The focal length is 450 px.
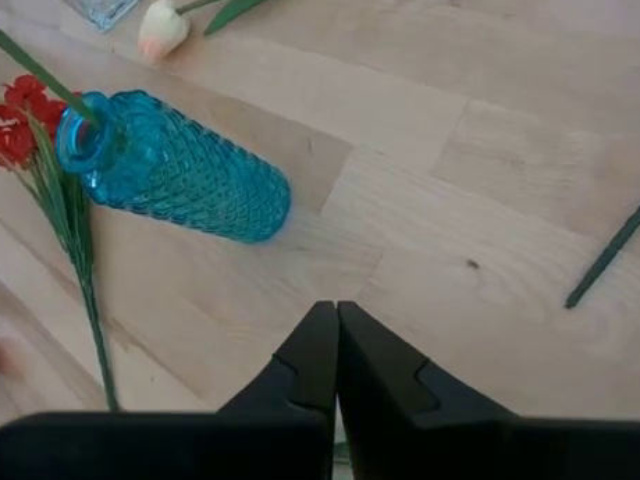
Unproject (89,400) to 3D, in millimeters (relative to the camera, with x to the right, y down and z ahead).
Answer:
(-176, 122, 333)

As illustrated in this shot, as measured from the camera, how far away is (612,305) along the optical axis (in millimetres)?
208

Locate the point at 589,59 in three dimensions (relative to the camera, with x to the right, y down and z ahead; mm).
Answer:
(133, -89, 228)

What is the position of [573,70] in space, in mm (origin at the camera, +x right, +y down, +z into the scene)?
(126, -85, 230)

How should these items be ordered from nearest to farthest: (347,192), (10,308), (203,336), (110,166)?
(110,166), (347,192), (203,336), (10,308)

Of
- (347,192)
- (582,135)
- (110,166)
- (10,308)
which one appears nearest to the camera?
(110,166)

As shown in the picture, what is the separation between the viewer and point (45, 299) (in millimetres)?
373

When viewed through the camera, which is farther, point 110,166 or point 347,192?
point 347,192

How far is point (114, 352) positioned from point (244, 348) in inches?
4.58

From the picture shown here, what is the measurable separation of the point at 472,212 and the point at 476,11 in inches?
4.52

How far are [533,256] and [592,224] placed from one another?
29 mm

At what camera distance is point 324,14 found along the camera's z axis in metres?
0.299

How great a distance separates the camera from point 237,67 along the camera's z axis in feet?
1.061

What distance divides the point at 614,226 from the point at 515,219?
4.1 cm

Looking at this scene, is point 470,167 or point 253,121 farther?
point 253,121

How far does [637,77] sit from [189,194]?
0.218 meters

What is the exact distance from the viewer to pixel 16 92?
1.141ft

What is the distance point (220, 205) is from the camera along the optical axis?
0.228 meters

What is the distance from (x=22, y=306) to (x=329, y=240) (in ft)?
0.976

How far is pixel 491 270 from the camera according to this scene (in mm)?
232

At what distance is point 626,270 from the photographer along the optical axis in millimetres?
208

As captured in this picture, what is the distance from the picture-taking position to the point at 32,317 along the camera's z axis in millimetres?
376

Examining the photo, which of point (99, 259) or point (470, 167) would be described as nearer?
point (470, 167)
